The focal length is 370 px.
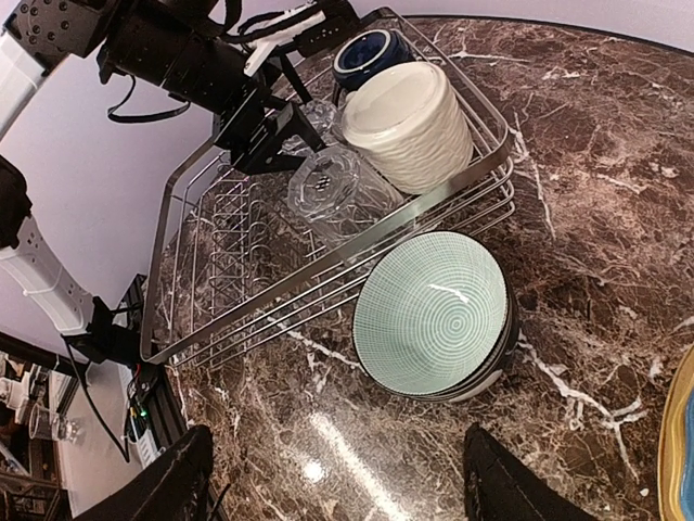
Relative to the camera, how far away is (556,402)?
0.717ft

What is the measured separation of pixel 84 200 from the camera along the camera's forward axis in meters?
0.594

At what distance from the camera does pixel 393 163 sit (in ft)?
0.961

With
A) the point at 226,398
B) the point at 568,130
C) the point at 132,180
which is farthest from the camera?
the point at 132,180

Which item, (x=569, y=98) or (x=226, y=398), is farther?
(x=226, y=398)

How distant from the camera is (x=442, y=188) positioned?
220 mm

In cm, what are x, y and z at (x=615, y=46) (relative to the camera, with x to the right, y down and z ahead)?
(31.4, -24.2, 28.8)

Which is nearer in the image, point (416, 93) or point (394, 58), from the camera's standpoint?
point (416, 93)

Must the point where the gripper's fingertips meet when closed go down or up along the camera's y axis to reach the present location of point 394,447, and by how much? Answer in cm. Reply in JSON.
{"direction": "down", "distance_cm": 10.0}

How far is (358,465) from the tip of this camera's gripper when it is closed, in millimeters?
227

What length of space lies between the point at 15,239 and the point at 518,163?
0.539m

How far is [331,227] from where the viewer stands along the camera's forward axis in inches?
11.40

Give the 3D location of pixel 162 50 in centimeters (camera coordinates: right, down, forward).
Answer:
(-12.3, -14.8, 21.4)

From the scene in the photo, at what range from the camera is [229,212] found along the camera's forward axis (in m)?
0.587

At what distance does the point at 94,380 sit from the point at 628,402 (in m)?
0.889

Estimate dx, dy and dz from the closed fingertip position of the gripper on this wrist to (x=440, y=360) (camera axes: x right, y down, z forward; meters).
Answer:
(0.072, 0.018, 0.154)

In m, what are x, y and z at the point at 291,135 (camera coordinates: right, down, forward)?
(-0.034, -0.093, 0.263)

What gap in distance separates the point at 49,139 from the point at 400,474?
28.74 inches

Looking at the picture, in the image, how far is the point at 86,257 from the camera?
642 mm

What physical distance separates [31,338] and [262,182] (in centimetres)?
63.8

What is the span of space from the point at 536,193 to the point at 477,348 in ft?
0.565

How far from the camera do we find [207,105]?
10.41 inches

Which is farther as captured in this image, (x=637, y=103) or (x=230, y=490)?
(x=230, y=490)

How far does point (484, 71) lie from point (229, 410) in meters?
0.508

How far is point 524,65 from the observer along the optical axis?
0.357 metres

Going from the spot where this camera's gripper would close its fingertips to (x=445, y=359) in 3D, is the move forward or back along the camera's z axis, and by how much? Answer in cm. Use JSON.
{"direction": "forward", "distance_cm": 15.0}

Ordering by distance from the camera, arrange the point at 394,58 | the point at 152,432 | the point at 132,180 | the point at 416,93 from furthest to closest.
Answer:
the point at 132,180
the point at 152,432
the point at 394,58
the point at 416,93
